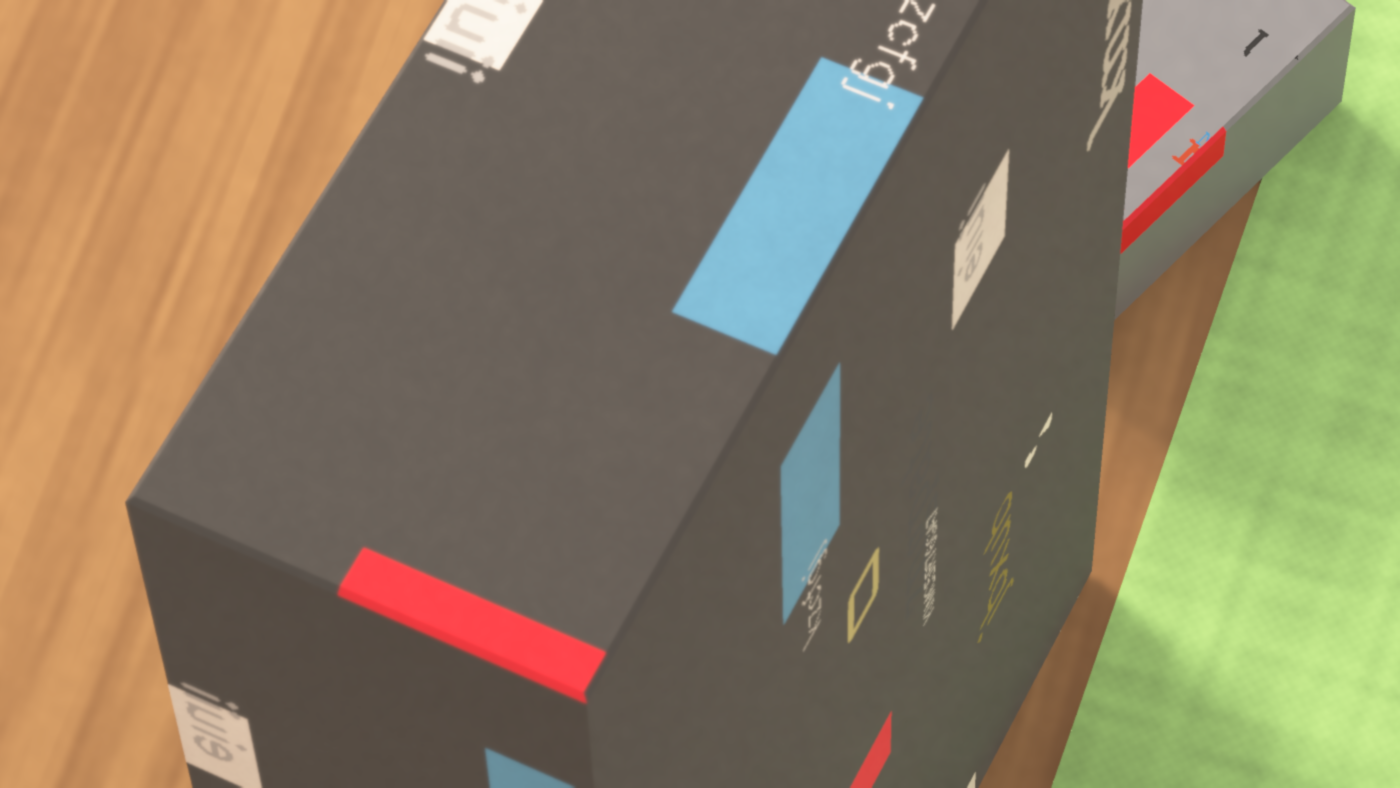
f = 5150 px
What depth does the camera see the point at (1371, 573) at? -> Looks like 85.1 cm.
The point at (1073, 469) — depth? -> 80.1 cm, roughly.
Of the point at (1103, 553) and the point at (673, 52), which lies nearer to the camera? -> Closer: the point at (673, 52)
